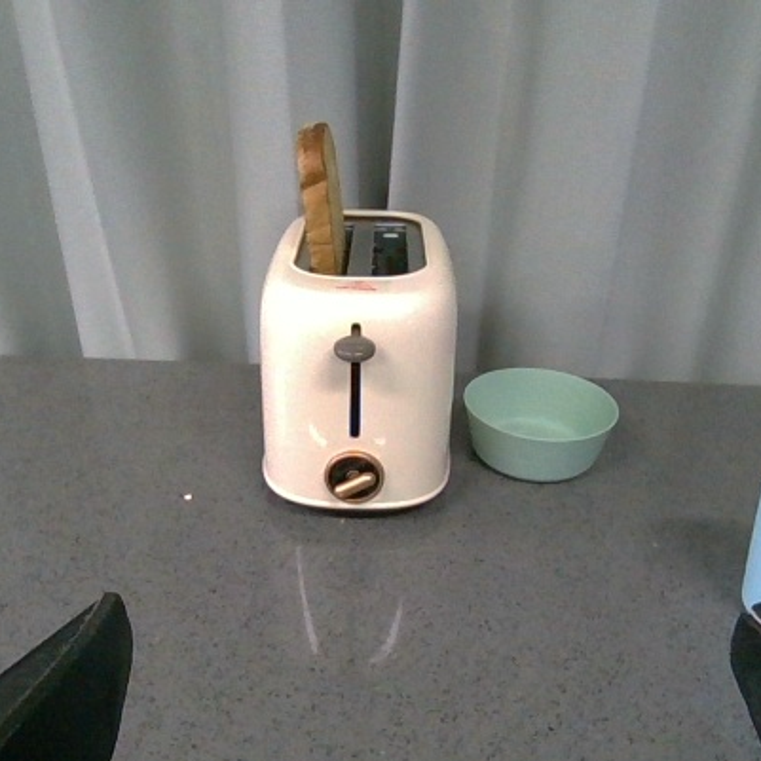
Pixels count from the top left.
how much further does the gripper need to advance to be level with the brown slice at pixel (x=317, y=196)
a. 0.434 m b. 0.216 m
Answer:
a. 0.434 m
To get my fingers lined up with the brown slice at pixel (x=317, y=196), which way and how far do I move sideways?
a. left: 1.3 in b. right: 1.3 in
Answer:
a. left: 1.3 in
